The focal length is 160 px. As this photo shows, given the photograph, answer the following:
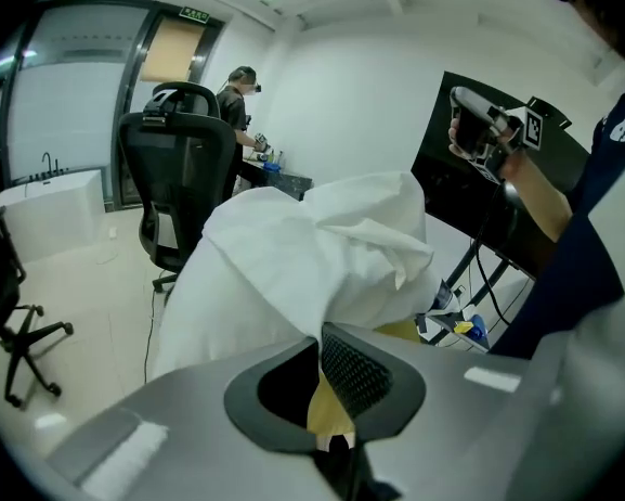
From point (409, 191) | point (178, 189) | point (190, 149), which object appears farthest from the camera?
point (178, 189)

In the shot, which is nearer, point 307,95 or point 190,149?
point 190,149

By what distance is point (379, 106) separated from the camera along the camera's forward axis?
3.157ft

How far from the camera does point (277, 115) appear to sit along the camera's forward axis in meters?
1.599

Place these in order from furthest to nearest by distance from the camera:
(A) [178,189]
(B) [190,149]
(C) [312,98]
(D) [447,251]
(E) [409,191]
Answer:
(C) [312,98] > (D) [447,251] > (A) [178,189] > (B) [190,149] > (E) [409,191]

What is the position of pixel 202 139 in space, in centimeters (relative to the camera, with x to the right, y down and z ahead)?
(-35.3, -35.1, 40.3)

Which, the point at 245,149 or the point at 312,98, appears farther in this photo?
the point at 245,149

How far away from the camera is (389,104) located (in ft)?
3.004

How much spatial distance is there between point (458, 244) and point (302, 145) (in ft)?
5.267

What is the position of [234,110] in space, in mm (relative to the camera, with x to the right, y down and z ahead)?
(-543, -962, 856)

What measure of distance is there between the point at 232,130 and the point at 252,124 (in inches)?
71.12

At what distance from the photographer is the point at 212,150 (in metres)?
0.433

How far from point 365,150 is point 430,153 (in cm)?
68.2

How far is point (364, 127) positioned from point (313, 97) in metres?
0.713

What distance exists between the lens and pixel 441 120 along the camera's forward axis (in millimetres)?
483

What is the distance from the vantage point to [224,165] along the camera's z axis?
475 mm

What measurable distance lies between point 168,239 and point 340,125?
1483 mm

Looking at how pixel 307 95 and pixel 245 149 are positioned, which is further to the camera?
pixel 245 149

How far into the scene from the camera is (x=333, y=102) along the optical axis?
1.173 meters

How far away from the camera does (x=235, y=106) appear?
84.5cm

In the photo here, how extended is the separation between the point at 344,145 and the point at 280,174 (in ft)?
1.965

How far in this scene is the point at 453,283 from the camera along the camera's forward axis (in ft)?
2.392

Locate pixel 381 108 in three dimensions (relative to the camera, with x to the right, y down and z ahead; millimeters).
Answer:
(526, -1087, 957)
